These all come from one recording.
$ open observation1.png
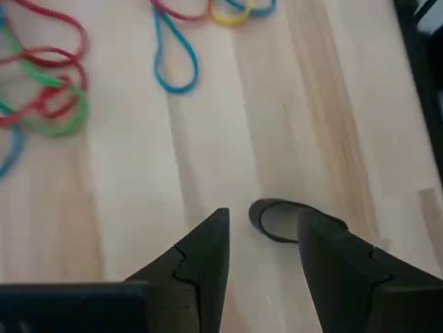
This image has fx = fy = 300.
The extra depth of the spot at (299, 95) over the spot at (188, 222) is 3 cm.
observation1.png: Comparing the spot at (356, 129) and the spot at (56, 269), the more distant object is the spot at (356, 129).
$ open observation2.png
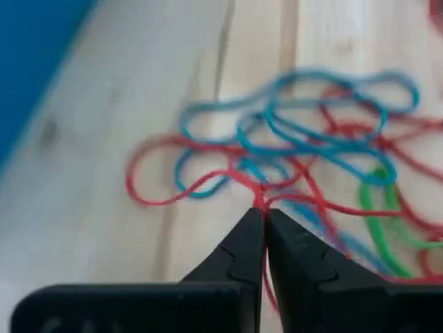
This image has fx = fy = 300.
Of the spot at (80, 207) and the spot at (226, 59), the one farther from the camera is the spot at (226, 59).
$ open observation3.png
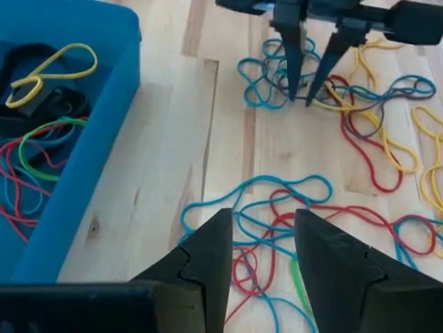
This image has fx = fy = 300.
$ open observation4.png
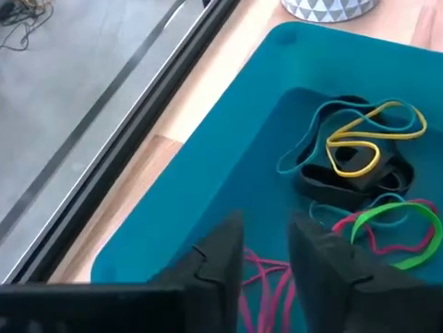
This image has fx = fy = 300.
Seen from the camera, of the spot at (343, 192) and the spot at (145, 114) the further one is the spot at (145, 114).
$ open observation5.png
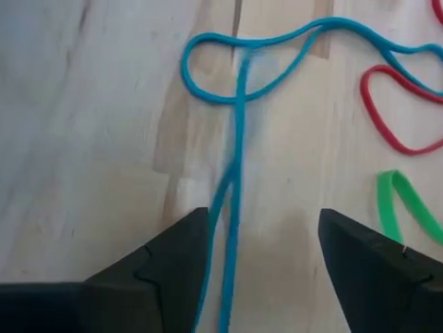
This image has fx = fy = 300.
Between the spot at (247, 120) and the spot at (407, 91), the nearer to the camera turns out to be the spot at (247, 120).
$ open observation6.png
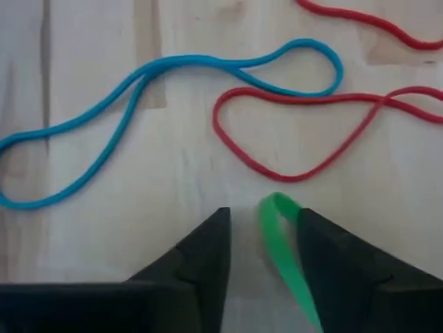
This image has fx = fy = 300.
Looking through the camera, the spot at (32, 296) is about 4 cm away.
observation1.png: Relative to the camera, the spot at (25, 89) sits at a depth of 16 cm.
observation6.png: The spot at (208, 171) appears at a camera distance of 9 cm.
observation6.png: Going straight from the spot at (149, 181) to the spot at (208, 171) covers 2 cm.
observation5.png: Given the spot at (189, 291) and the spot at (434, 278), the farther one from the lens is the spot at (189, 291).
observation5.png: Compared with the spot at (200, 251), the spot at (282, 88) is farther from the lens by 5 cm.
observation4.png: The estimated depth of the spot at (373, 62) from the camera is 23 cm.
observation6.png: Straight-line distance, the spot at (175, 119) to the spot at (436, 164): 9 cm.
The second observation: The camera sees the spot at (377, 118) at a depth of 17 cm.
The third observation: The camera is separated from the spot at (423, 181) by 29 cm.
